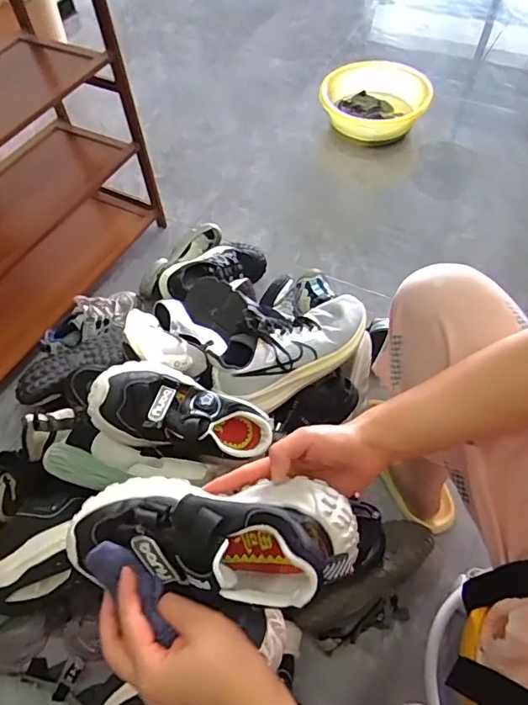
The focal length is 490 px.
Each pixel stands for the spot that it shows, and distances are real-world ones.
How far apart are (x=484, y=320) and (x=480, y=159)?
1.052m

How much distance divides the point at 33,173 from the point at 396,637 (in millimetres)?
1171

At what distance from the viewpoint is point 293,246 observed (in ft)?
3.796

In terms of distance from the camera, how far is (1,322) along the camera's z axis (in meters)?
1.003

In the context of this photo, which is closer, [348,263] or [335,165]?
[348,263]

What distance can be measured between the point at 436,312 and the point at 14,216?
1.111 metres

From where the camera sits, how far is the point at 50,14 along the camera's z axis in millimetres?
1456

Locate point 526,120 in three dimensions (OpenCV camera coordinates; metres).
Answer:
(0.733, -0.646, 1.380)

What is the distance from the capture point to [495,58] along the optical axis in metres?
1.961

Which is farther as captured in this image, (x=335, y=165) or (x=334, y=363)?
(x=335, y=165)

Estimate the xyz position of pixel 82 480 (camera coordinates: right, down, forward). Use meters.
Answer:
(-0.225, 0.159, 0.615)

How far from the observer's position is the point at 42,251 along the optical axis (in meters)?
1.039

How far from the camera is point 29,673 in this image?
0.649m

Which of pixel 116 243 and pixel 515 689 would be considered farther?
pixel 116 243

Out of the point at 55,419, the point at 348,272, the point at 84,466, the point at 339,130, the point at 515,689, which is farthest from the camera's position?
the point at 339,130

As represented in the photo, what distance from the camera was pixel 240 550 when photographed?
426 millimetres

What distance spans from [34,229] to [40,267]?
0.869 ft

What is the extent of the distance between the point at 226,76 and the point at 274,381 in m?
1.302

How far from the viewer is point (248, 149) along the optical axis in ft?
4.308

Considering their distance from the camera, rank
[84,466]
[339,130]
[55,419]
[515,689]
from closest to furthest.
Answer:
[515,689]
[84,466]
[55,419]
[339,130]

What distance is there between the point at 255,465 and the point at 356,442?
9.0 cm

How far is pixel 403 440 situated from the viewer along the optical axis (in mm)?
429

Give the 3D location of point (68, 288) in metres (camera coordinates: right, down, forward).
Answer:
(-0.427, -0.140, 1.079)
